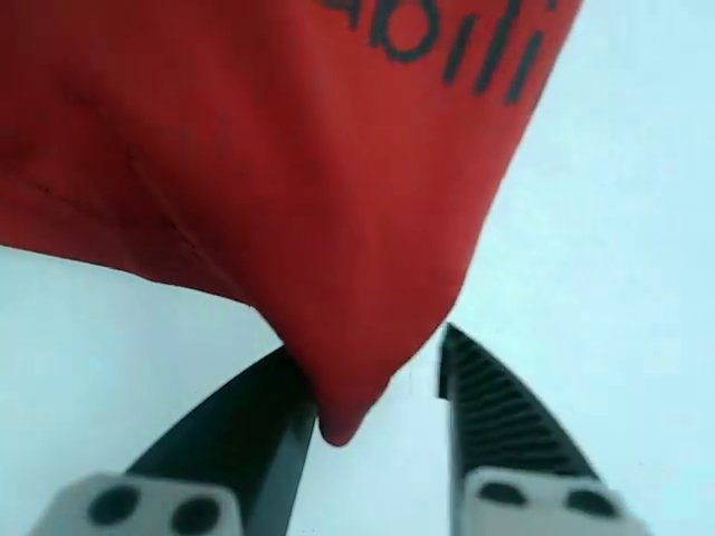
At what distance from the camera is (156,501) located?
0.073 metres

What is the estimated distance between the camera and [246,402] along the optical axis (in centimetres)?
10.2

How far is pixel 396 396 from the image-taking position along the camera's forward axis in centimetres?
16.7

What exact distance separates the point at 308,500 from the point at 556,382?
101mm

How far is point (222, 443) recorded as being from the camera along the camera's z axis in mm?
90

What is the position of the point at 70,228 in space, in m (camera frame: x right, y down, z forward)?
(-0.071, -0.008, 0.129)

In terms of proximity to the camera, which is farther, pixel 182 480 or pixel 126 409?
pixel 126 409

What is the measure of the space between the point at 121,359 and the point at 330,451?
0.254ft

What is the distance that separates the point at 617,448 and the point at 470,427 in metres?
0.114

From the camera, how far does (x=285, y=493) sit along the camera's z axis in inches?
3.83

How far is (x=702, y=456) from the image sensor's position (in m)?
0.176

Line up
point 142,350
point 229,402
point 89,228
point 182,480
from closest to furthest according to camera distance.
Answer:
point 182,480, point 229,402, point 89,228, point 142,350

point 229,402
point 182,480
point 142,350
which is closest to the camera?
point 182,480

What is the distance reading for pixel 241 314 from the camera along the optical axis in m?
0.154

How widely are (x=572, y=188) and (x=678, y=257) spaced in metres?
0.038

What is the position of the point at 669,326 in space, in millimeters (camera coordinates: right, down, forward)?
(95, 20, 151)

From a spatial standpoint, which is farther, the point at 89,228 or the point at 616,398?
the point at 616,398

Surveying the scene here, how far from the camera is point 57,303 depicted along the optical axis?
0.154m

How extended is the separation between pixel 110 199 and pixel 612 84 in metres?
0.123

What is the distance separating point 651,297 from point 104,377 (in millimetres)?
172

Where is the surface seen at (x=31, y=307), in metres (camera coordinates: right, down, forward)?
(-0.098, 0.014, 0.156)

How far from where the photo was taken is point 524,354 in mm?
158

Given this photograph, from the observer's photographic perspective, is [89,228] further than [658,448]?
No
